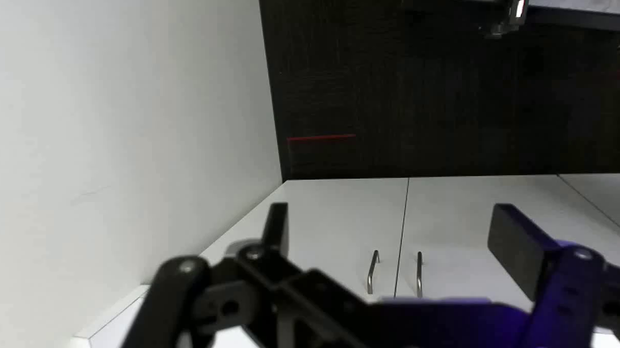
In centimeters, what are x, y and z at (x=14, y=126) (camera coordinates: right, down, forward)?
(-37.8, -6.1, 48.7)

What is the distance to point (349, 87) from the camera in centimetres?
128.9

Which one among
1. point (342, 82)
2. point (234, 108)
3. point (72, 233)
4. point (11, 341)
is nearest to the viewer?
point (11, 341)

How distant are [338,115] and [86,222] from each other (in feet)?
2.98

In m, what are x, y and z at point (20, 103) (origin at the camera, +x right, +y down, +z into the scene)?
(-0.376, -0.093, 0.495)

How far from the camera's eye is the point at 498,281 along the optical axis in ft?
1.99

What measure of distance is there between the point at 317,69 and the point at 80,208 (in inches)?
35.98

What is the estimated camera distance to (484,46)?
115.5 cm

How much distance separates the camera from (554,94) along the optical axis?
1143mm

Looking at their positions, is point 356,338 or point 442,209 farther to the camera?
point 442,209

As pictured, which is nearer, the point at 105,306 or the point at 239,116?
the point at 105,306

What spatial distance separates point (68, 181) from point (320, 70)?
0.91 meters

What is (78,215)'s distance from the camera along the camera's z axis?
22.37 inches

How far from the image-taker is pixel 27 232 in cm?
49.5

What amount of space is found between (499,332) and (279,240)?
0.228ft

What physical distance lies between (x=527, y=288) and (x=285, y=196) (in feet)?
3.43

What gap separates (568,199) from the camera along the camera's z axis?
3.021 feet

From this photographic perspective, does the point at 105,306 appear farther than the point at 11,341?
Yes

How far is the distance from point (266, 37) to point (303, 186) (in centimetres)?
53.5

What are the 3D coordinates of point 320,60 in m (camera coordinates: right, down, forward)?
(0.036, -0.390, 1.285)

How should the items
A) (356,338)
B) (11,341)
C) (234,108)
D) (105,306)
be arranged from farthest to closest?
1. (234,108)
2. (105,306)
3. (11,341)
4. (356,338)

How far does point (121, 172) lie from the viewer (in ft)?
2.14

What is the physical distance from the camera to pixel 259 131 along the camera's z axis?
3.982 feet
